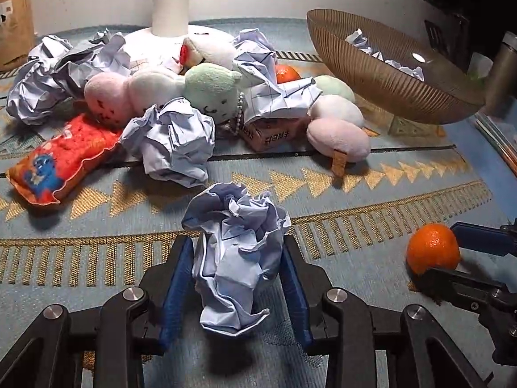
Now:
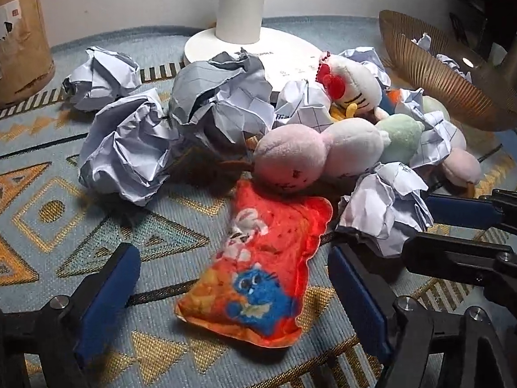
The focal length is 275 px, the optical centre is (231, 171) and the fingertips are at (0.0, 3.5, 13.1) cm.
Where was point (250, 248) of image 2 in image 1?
[53, 143]
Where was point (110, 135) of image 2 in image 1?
[21, 81]
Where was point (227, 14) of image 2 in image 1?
[156, 12]
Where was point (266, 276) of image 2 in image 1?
[51, 160]
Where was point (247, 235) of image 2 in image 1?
[55, 136]
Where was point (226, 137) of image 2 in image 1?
[75, 83]
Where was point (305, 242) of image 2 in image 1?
[91, 151]
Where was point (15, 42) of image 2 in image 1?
[6, 29]
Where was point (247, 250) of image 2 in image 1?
[50, 143]
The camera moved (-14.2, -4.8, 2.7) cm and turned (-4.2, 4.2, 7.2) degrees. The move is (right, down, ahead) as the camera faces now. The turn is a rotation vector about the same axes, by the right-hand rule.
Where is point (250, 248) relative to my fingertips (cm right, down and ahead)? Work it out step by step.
Match in image 1: (53, 143)
Lens distortion: too large to triangulate
Depth by eye ≈ 11.8 cm
Right of the camera = (x - centre x) × depth / focal length = (250 - 231) × 11.8 / 275 = 0.8 cm
Down from the camera = (y - centre y) × depth / focal length = (248 - 171) × 11.8 / 275 = 3.3 cm
From the fingertips = (right, down, depth) - fingertips = (0.8, 3.3, 11.8) - (0.0, 3.5, 13.1) = (0.8, -0.2, -1.3) cm
If I closed now, would that point be between the fingertips? yes
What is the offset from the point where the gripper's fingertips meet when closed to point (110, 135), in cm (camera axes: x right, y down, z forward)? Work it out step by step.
Match in image 1: (21, 81)
Lens distortion: too large to triangulate
Depth by eye ≈ 12.9 cm
Right of the camera ≈ -6.1 cm
Down from the camera ≈ -1.8 cm
From the fingertips = (right, down, depth) - fingertips = (-6.1, -1.8, 12.9) - (0.0, 3.5, 13.1) = (-6.1, -5.3, -0.2) cm
If I closed now, would that point be between the fingertips? no
